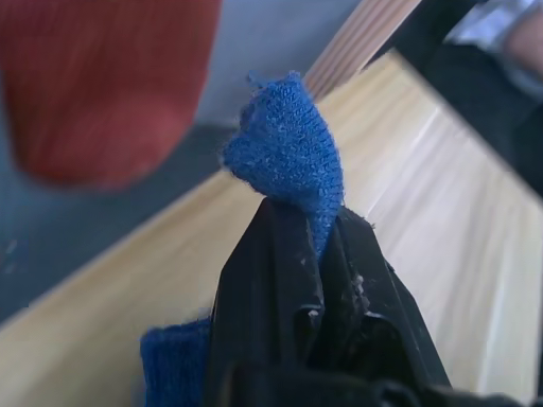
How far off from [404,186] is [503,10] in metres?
0.909

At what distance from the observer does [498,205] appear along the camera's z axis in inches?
17.00

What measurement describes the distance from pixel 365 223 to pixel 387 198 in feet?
1.059

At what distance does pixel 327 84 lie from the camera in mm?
483

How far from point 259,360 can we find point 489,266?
377 mm

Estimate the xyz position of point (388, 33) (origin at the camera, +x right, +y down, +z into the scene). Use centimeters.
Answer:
(12.0, -17.4, 42.1)

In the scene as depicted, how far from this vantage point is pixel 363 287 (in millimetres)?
67

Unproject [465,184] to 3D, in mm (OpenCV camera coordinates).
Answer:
(202, -19, 437)

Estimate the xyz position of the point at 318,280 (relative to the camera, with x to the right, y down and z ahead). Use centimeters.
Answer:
(0.7, 1.2, 6.5)

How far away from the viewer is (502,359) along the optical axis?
0.320m

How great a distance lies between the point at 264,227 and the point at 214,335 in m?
0.021

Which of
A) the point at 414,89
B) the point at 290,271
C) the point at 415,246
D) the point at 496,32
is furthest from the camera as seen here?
the point at 496,32

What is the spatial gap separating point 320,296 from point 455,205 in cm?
39.1

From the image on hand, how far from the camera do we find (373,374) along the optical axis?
6.3cm

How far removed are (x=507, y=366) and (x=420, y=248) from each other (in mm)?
107

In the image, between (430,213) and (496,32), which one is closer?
(430,213)

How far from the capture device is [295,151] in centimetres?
7.6

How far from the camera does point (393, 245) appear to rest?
14.07 inches

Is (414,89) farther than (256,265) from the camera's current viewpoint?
Yes

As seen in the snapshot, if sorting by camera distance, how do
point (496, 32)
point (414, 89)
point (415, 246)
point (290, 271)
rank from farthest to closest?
point (496, 32)
point (414, 89)
point (415, 246)
point (290, 271)

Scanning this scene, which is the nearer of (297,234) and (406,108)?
(297,234)

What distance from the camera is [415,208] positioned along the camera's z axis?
394 millimetres

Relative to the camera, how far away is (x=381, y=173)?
0.409 meters
